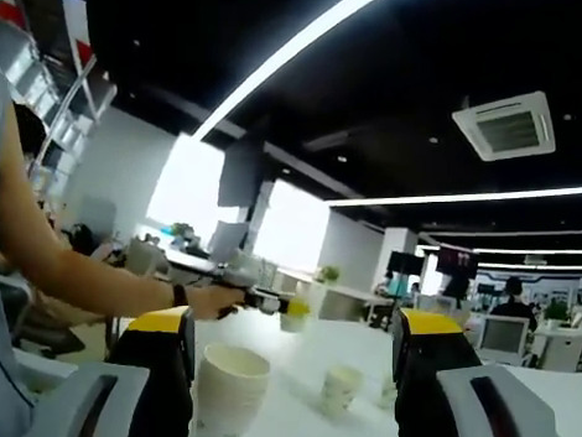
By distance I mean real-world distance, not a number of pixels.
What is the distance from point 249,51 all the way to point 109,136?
3.513 m

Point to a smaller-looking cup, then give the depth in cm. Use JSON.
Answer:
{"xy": [341, 389], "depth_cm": 35.2}

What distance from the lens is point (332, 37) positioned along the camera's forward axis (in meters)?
1.880

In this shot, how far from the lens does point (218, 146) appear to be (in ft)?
17.001

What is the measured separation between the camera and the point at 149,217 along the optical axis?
14.669 feet

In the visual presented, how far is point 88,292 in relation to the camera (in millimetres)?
317

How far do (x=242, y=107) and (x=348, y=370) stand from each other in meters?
3.782

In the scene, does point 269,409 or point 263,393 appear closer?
point 263,393

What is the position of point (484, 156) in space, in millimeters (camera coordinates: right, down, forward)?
(2077, -605, 2187)

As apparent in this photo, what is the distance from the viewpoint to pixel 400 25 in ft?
4.842

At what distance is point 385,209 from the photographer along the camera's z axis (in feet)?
19.465

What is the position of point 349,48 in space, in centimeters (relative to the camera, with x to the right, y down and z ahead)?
(53.4, -150.2, 194.7)

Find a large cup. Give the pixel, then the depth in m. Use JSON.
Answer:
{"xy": [229, 389], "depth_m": 0.187}

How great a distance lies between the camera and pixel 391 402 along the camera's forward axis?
41.0 centimetres

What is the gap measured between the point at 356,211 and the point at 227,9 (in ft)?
18.330

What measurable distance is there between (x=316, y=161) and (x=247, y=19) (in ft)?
10.250

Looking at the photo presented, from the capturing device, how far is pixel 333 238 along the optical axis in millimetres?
6686

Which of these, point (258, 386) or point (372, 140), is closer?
point (258, 386)
